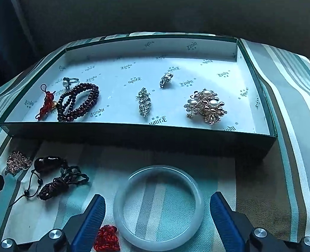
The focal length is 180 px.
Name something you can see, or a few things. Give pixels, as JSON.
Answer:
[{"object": "pale jade bangle", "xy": [158, 208]}]

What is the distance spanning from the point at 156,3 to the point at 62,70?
17.90 inches

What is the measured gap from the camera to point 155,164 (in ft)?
0.519

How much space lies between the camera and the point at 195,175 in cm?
14.6

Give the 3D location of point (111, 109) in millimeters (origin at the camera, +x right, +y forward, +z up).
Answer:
(-52, 215, 21)

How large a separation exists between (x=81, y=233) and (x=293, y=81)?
0.367m

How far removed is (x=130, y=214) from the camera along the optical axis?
128 millimetres

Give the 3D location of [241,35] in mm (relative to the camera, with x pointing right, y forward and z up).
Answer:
(317, 572, 351)

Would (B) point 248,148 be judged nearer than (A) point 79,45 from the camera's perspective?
Yes

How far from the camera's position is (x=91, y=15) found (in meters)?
0.632

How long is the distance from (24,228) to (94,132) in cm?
12.2

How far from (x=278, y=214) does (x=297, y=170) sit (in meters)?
0.053

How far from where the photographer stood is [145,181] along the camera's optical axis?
14.7 centimetres

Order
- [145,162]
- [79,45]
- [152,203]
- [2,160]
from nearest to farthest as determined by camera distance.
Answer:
[152,203], [145,162], [2,160], [79,45]

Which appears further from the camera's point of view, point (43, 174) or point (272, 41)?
point (272, 41)

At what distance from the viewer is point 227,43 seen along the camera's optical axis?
0.869 feet

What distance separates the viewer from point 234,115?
18.6 cm

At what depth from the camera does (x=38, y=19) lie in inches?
25.34
